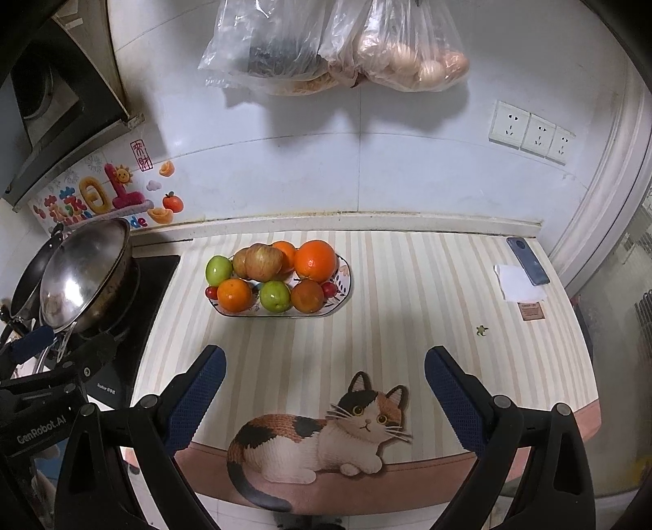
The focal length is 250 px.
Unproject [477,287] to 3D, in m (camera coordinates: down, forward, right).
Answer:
(0.022, 0.460, 0.324)

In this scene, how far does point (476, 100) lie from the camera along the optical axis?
1.018 feet

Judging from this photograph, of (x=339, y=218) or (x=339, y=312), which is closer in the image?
(x=339, y=312)

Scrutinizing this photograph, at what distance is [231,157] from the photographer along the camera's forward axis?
0.440 meters

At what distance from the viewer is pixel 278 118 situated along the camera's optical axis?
1.244 feet

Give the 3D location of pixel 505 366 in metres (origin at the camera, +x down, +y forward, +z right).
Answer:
(0.163, 0.351, 0.330)

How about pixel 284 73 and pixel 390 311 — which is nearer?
pixel 284 73

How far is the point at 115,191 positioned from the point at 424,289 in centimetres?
79.3

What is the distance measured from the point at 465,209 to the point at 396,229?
0.181 meters

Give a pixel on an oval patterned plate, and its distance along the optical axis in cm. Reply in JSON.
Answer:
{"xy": [344, 281], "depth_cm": 46.2}

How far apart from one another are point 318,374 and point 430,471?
0.795ft

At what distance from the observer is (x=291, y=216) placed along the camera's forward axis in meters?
0.556

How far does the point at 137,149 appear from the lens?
391 millimetres

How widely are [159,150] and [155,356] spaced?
0.429m

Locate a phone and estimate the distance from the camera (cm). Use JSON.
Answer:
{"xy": [528, 261], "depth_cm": 48.4}

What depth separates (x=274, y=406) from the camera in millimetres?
349

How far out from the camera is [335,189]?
0.506m

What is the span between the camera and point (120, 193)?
478mm

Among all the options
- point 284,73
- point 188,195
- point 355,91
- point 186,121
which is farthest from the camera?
point 188,195
